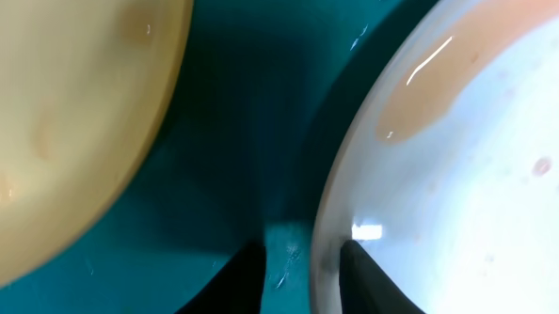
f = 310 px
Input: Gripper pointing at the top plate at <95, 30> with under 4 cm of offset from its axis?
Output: No
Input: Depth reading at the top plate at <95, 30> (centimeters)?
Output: 7.0 cm
